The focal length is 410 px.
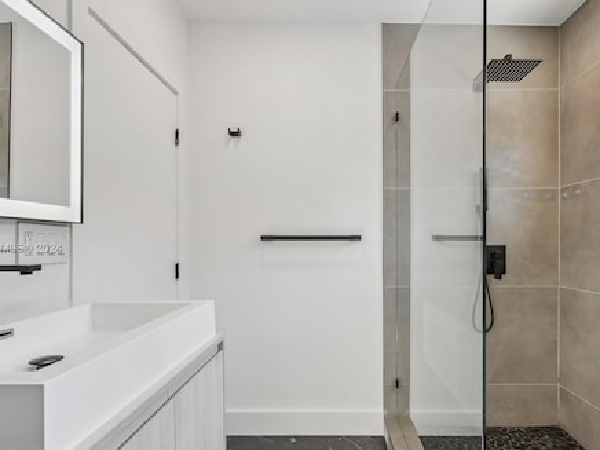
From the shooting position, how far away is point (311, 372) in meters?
2.41

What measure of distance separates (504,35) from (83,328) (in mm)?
2608

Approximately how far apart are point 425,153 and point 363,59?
3.39 feet

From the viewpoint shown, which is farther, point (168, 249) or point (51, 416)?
point (168, 249)

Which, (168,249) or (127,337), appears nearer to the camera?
(127,337)

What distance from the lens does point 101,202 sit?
5.10ft

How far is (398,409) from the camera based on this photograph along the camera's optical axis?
2139mm

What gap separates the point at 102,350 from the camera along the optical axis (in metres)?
0.73

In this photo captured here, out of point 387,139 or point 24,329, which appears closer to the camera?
point 24,329

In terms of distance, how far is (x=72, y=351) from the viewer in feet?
3.53

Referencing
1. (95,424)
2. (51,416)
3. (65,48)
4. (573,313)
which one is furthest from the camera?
(573,313)

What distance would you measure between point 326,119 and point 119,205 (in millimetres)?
1309

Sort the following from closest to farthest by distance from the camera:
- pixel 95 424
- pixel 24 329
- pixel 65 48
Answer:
pixel 95 424, pixel 24 329, pixel 65 48

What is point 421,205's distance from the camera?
1791 mm

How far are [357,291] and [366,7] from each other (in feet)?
5.31

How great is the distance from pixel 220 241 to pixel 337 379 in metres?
1.10

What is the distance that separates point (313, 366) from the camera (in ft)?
7.93

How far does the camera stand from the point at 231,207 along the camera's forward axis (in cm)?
249

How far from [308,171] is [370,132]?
438 mm

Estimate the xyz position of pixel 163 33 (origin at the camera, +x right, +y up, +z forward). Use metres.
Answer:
(-0.69, 0.96, 2.17)

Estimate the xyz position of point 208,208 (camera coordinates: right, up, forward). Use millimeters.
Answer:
(-545, 94, 2502)

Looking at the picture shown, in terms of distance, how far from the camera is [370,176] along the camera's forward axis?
8.01 feet

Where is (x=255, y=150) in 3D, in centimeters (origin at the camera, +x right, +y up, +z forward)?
(-26, 44, 249)
